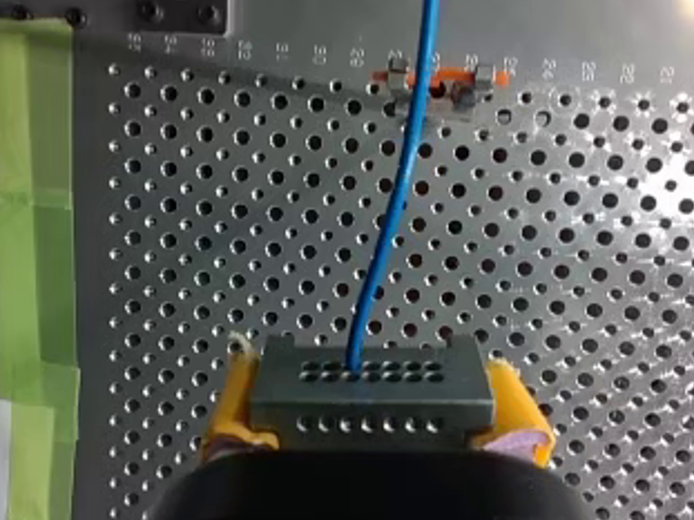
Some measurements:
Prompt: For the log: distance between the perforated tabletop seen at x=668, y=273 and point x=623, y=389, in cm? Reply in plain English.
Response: Taking depth into account, the perforated tabletop seen at x=668, y=273 and point x=623, y=389 are 6.9 cm apart.

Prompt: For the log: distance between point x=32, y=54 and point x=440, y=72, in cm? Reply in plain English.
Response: Taking depth into account, point x=32, y=54 and point x=440, y=72 are 26.9 cm apart.

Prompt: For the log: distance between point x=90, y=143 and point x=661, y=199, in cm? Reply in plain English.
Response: Taking depth into account, point x=90, y=143 and point x=661, y=199 are 31.2 cm apart.

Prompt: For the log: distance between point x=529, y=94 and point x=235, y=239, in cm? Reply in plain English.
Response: Taking depth into account, point x=529, y=94 and point x=235, y=239 are 17.8 cm apart.

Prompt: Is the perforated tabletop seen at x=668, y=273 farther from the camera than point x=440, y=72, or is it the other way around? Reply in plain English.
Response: Out of the perforated tabletop seen at x=668, y=273 and point x=440, y=72, the one further from the camera is the perforated tabletop seen at x=668, y=273.

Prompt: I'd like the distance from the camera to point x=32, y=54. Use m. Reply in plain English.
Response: In this image, the depth of point x=32, y=54 is roughly 0.375 m.

